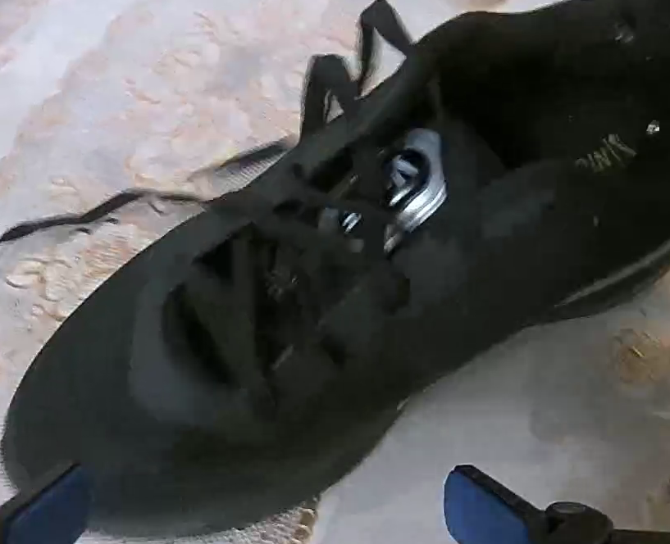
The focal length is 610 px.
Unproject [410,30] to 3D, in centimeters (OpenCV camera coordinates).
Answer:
(5.0, -15.1, 36.1)

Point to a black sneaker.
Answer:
(252, 358)

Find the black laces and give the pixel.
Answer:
[88,223]

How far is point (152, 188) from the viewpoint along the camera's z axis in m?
0.32

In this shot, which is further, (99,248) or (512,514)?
(99,248)

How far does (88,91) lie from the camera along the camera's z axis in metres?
0.39

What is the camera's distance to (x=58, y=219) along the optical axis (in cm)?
32.3

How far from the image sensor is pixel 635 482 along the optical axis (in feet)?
0.65

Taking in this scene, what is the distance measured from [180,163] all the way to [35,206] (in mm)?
95

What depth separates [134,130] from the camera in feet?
1.16

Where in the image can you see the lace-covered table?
[88, 38]

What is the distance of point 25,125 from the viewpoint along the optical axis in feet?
1.26

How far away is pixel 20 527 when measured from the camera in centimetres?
9.5

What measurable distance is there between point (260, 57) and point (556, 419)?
0.28 metres

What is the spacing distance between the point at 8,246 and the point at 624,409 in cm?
32.7

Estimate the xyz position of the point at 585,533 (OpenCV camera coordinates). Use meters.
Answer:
(0.043, 0.042, 0.089)

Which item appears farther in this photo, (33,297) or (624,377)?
(33,297)

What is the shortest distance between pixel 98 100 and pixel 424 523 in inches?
13.11

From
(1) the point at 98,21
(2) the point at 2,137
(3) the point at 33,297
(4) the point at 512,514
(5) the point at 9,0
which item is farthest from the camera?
(5) the point at 9,0

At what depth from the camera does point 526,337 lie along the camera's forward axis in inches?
9.35
